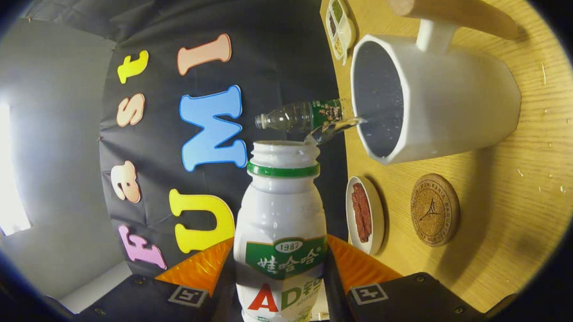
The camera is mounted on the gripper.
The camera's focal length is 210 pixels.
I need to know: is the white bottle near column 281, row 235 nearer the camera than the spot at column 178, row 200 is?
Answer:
yep
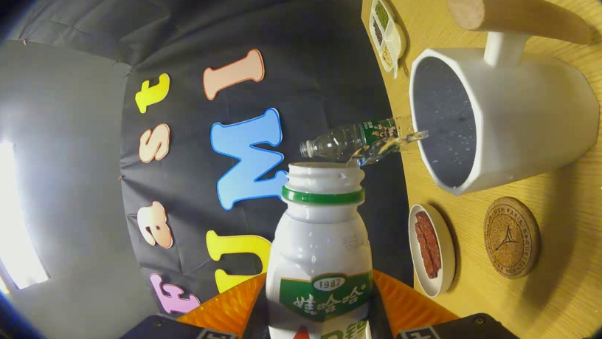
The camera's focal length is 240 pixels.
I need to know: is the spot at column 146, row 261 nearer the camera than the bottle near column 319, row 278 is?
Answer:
nope
